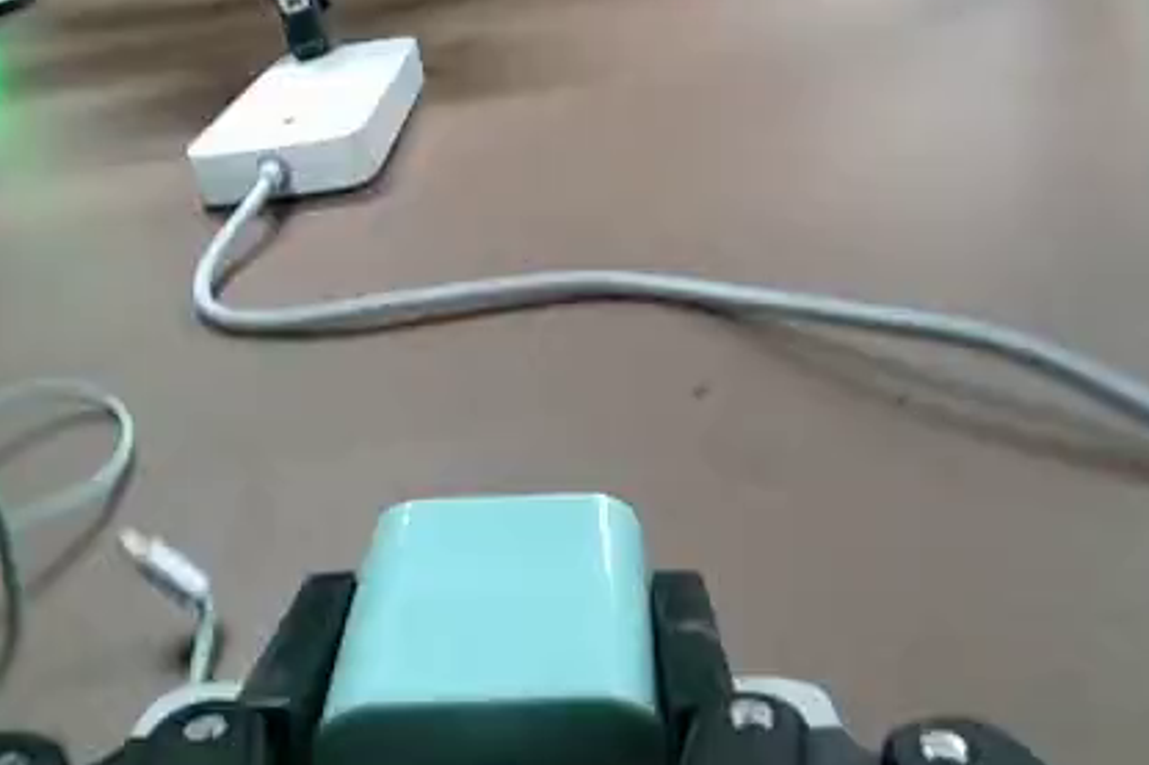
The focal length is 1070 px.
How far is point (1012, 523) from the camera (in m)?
0.244
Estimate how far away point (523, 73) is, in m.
0.632
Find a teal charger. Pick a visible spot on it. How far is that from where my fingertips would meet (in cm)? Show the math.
Where the fingertips would meet: pixel (511, 617), depth: about 15.6 cm
Teal charger: pixel (495, 680), depth: about 12.2 cm
Ahead = object depth - fingertip depth = 12.2 - 15.6 = -3.4 cm
Right of the fingertips: about 0.0 cm
Down from the fingertips: about -0.5 cm
Straight-line distance = sqrt(ahead^2 + right^2 + down^2) = sqrt((-3.4)^2 + 0.0^2 + (-0.5)^2) = 3.4 cm
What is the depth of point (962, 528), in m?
0.245
